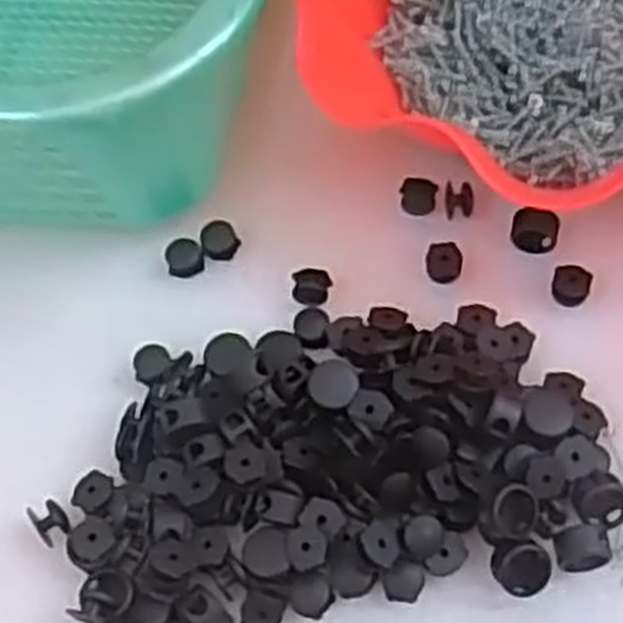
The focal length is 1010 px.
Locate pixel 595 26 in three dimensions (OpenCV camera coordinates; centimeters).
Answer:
(10.6, -10.5, 37.5)

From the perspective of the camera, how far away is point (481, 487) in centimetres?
30.8

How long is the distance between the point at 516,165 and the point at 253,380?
4.92 inches

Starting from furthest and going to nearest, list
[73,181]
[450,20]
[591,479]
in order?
[450,20], [73,181], [591,479]

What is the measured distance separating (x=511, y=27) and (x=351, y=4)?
67 mm

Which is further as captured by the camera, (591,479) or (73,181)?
(73,181)

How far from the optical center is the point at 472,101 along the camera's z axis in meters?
0.383

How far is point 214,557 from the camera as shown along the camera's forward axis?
0.316 meters

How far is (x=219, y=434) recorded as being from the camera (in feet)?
1.086

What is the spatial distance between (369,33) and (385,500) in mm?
192

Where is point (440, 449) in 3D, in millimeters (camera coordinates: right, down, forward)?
(39, 42, 302)

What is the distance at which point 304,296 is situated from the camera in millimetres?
364

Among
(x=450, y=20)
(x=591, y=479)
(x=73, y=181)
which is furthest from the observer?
(x=450, y=20)

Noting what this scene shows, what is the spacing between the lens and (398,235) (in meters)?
0.378

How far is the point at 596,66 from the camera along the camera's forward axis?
14.64 inches

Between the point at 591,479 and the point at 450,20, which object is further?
the point at 450,20

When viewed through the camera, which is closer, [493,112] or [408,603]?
[408,603]

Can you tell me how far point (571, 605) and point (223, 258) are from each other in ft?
0.582

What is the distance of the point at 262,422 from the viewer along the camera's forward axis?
334mm

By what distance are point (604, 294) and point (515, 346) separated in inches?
1.67

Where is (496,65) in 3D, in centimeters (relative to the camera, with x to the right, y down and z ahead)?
(7.0, -9.3, 38.6)

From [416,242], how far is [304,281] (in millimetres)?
46

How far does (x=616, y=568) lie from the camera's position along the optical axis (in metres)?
0.305
